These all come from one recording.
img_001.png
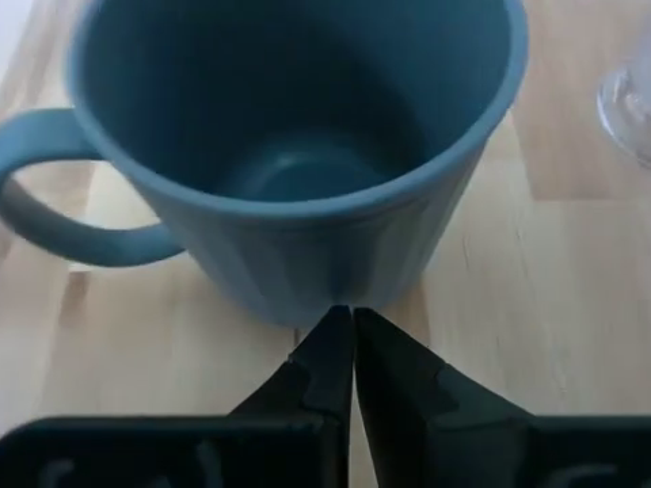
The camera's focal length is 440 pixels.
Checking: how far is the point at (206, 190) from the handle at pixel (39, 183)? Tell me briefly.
I get 3.4 inches.
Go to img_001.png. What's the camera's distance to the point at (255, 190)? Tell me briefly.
It's roughly 6.5 inches from the lens.
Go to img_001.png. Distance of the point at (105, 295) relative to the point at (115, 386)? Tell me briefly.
About 1.3 inches apart.
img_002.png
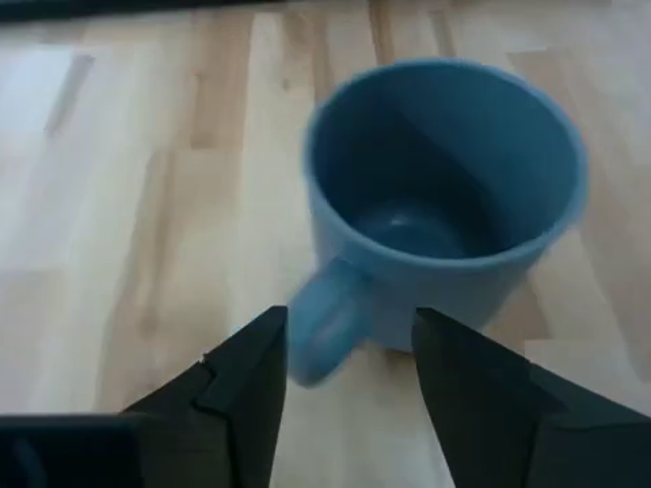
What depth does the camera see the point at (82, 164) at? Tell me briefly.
It's 10.3 inches away.
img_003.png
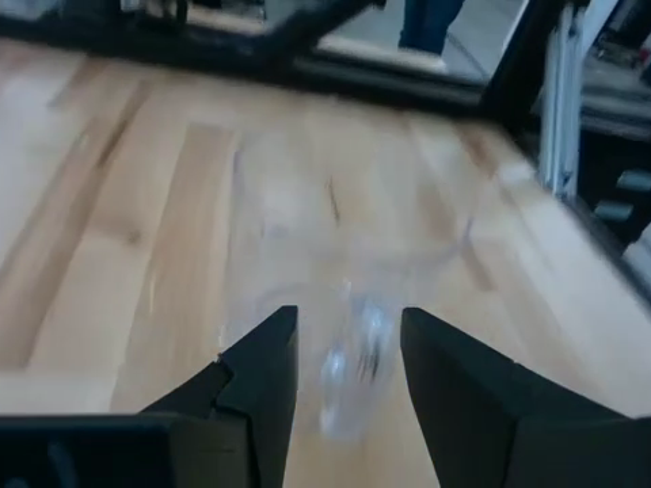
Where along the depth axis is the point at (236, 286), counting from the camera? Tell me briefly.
The camera is 7.7 inches from the point at (236, 286).
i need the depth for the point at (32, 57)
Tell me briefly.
Approximately 12.3 inches.
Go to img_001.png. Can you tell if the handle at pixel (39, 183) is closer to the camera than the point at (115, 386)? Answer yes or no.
no
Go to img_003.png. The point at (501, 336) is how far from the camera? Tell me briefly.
I'd say 8.3 inches.
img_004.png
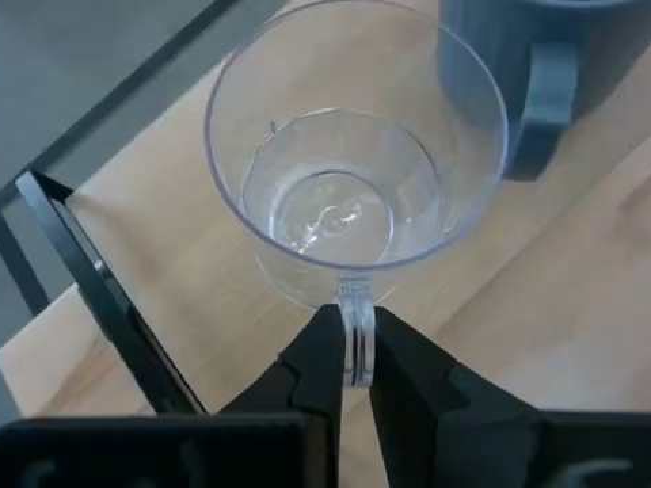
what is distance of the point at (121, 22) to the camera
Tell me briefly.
The point at (121, 22) sits about 65.4 inches away.
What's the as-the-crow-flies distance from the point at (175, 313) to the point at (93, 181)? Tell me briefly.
About 3.8 inches apart.
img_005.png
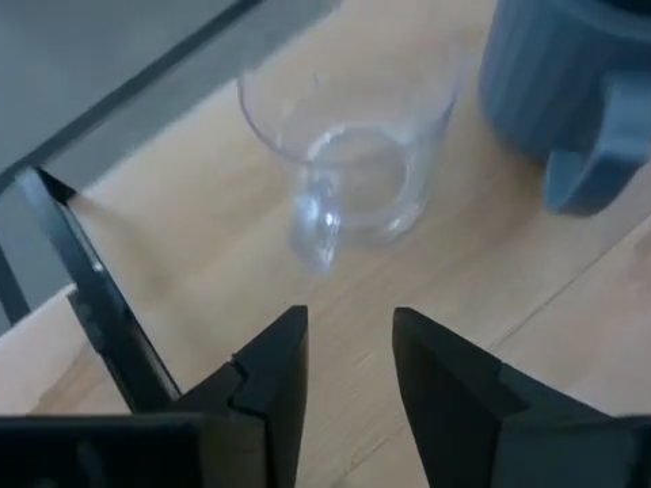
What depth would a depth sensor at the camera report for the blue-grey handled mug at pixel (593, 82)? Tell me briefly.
Depth: 5.7 inches.
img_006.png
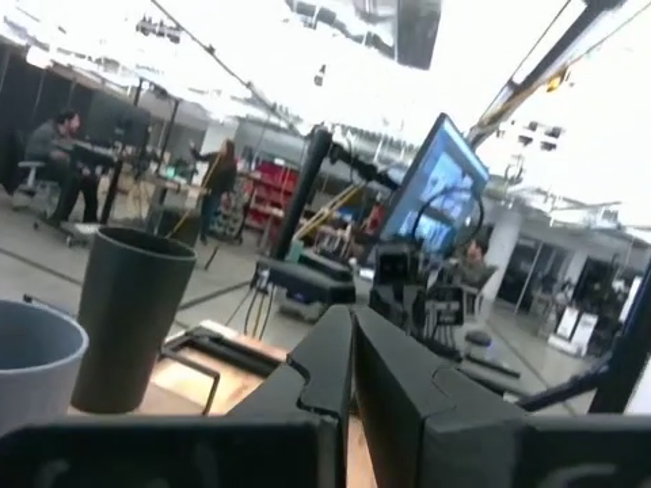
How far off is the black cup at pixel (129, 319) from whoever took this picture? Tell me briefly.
Somewhere near 12.0 inches.
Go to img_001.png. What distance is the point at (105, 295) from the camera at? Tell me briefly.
The depth is 6.2 inches.
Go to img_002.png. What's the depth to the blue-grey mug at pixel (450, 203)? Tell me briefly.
The blue-grey mug at pixel (450, 203) sits about 7.7 inches away.
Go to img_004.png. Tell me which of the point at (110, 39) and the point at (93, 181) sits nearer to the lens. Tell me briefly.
That's the point at (93, 181).
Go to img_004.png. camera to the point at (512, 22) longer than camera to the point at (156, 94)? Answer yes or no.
no
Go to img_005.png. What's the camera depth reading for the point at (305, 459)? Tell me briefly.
Somewhere near 7.1 inches.
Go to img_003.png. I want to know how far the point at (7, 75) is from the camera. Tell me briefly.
About 11.3 inches from the camera.
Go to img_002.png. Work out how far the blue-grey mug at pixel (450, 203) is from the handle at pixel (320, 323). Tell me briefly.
3.9 inches or so.
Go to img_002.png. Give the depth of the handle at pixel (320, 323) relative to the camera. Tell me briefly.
4.9 inches, roughly.
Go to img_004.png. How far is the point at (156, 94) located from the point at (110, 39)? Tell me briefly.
They're about 14.1 inches apart.
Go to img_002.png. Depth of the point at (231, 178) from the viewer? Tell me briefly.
Close to 9.9 inches.
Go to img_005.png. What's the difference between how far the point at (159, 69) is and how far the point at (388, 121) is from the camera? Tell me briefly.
52.5 inches farther.
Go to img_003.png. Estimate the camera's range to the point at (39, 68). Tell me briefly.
Close to 11.9 inches.
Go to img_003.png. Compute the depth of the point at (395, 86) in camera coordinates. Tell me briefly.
Somewhere near 15.3 inches.
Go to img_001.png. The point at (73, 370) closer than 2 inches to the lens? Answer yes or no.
no
